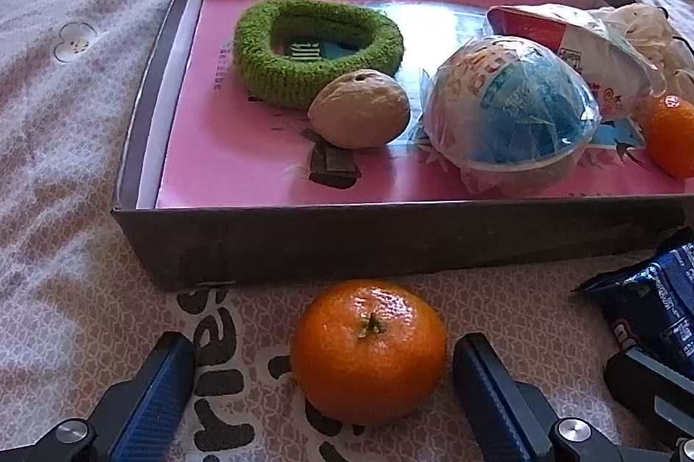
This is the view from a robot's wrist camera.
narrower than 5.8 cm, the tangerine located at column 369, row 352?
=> Yes
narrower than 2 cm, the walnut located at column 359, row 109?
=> No
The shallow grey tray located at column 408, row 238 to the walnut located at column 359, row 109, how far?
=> 5.0 cm
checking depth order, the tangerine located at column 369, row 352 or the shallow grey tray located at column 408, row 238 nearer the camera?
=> The tangerine
